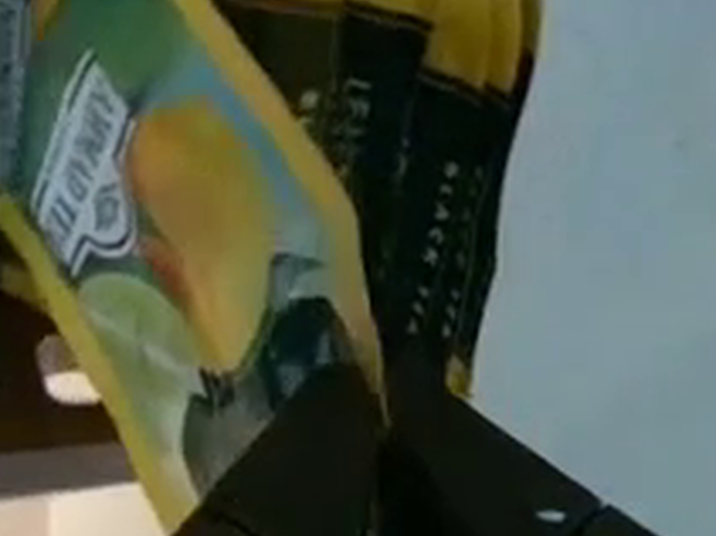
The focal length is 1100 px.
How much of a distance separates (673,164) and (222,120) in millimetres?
1320

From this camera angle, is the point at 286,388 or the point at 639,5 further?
the point at 639,5

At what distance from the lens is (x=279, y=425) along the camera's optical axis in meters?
0.09

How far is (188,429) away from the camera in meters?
0.13

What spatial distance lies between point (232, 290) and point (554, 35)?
1.16 m

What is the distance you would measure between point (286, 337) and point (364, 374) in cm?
1.3

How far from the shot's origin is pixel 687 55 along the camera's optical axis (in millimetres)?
1309

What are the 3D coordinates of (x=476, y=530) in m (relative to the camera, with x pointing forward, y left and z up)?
(0.073, -0.008, -0.017)

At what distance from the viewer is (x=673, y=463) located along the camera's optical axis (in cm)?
159.4

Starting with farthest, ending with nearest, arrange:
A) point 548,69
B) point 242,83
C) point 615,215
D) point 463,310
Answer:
1. point 615,215
2. point 548,69
3. point 463,310
4. point 242,83

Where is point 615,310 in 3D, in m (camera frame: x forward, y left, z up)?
(1.429, -0.324, -0.052)

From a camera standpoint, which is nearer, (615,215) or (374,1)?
(374,1)

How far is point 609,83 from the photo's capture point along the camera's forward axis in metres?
1.28

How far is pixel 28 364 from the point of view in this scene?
0.514ft

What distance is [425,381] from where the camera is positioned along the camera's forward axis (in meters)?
0.10

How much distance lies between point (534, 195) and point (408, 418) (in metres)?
1.23

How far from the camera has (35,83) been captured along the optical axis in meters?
0.13

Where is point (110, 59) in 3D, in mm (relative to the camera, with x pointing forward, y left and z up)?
(125, 28, 24)

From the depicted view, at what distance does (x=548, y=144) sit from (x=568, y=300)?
0.710ft

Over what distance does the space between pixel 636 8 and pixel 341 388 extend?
48.52 inches

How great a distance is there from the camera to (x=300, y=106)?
5.12 inches

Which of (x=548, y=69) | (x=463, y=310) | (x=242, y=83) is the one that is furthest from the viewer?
(x=548, y=69)
